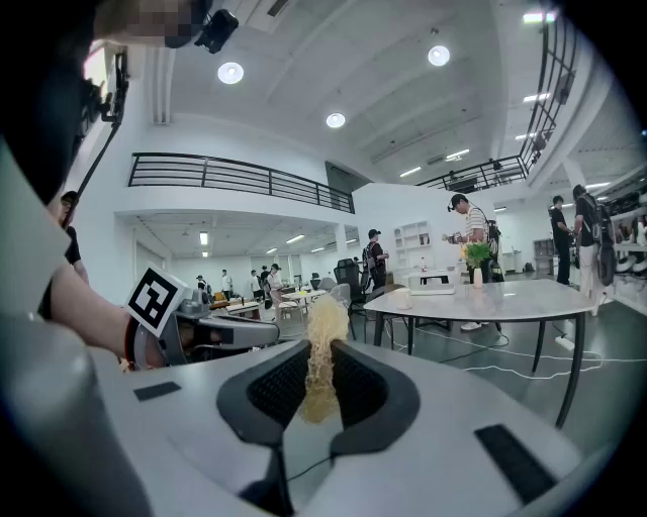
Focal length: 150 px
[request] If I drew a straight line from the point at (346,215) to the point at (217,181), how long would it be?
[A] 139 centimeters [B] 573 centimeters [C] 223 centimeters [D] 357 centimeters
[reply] D
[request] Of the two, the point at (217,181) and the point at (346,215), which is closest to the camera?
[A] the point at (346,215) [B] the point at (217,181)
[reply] B
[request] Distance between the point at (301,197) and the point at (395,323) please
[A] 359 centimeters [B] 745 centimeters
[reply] A
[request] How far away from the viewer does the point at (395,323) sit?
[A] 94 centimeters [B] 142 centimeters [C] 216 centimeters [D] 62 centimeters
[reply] C
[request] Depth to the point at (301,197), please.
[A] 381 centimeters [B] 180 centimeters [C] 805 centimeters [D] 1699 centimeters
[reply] A
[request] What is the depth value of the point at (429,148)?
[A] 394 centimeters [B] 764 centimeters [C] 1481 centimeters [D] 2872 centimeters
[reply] A
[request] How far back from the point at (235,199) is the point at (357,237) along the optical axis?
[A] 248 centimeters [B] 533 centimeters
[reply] A
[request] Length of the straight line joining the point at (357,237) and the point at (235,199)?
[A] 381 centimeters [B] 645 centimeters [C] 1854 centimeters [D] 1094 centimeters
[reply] A
